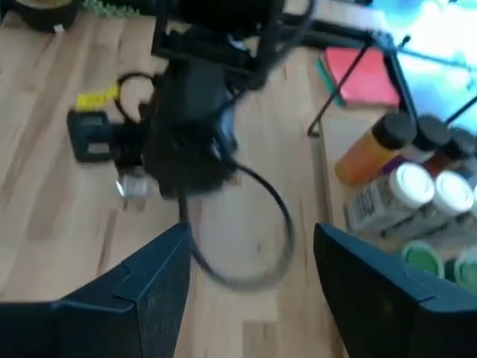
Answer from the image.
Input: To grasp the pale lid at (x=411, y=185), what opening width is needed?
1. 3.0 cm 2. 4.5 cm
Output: 2
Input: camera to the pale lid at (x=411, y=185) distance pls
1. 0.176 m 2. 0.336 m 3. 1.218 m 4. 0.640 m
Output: 2
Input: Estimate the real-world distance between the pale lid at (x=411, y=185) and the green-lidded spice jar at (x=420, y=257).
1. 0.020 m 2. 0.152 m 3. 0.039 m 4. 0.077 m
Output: 4
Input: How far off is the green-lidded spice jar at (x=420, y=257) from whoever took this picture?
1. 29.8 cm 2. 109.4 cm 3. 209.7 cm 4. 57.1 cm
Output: 1
